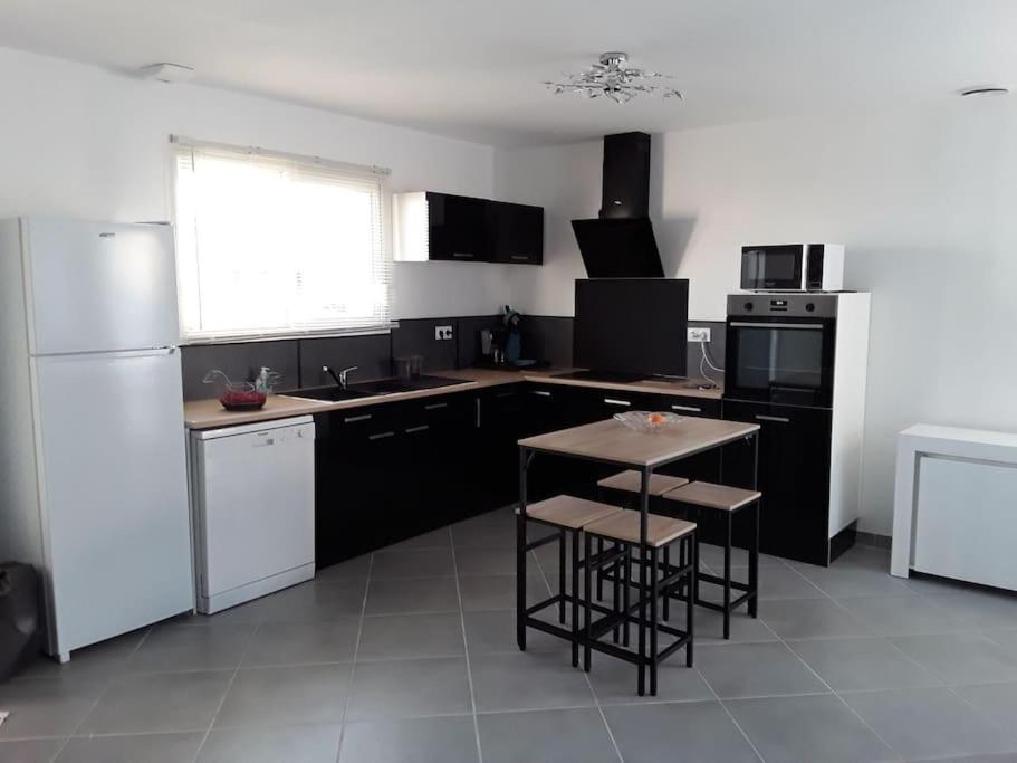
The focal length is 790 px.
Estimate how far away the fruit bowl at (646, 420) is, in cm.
357.2
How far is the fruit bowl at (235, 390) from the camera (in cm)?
389.5
